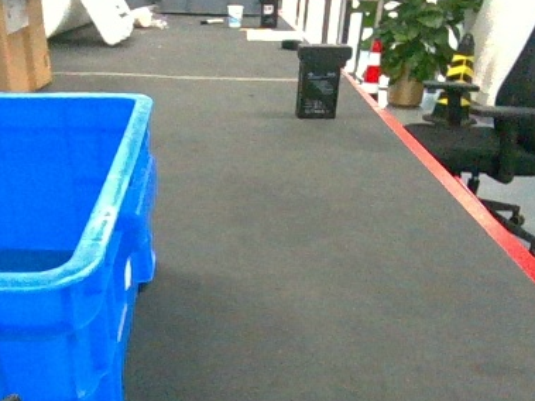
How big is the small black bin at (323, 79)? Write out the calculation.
Actual span ≈ 13.9 cm
Edges: (321, 117), (325, 44)
Apparent span = √((325 - 321)² + (117 - 44)²) = 73 px
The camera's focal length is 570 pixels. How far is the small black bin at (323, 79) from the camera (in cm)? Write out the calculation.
Distance from the camera = focal length · actual span / apparent span = 570 · 13.9 / 73 = 108.5 cm
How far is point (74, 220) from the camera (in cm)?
56.8
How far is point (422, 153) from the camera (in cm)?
97.6
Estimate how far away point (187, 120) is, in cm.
110.6
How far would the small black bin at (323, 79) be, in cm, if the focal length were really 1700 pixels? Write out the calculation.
Distance from the camera = focal length · actual span / apparent span = 1700 · 13.9 / 73 = 323.7 cm
